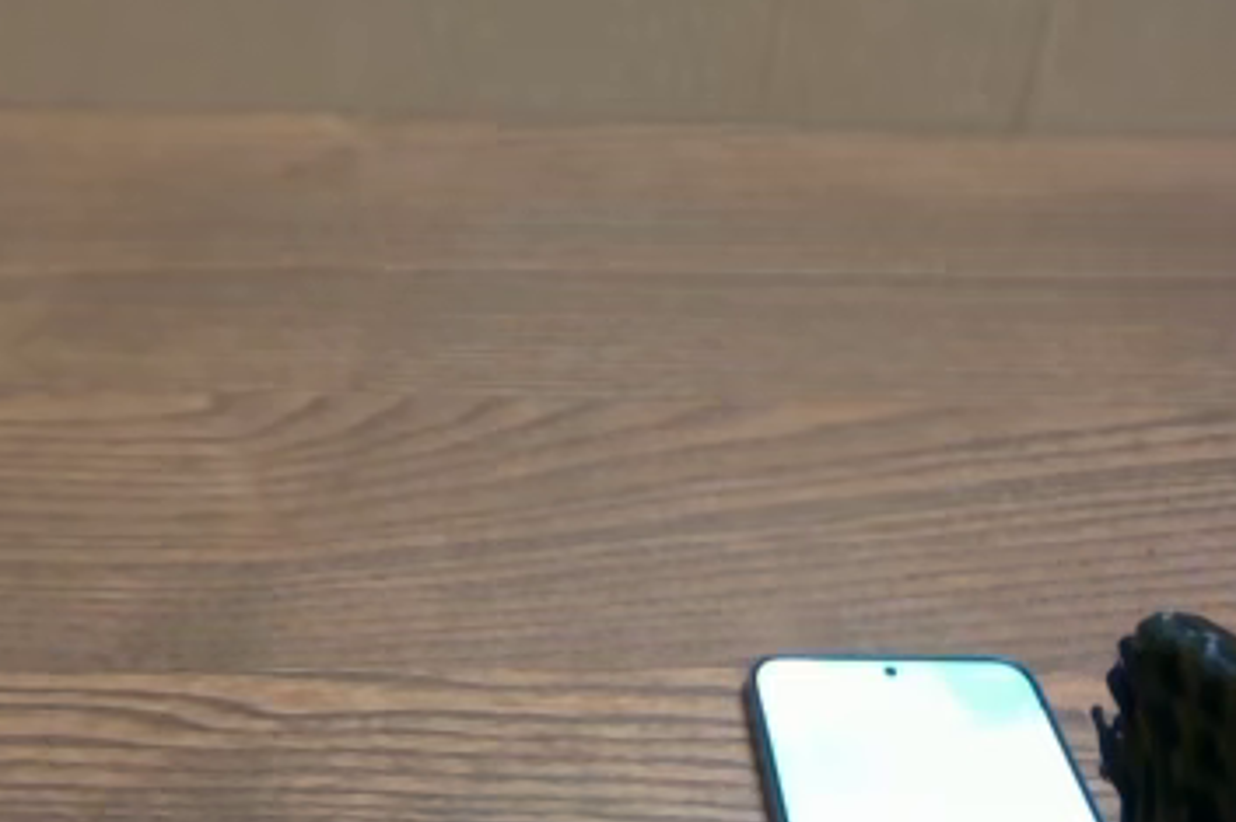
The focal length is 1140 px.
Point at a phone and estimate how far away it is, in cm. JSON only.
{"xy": [922, 781], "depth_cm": 27.0}
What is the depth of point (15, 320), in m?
0.438
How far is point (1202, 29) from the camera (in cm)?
61.3
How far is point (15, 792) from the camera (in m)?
0.267
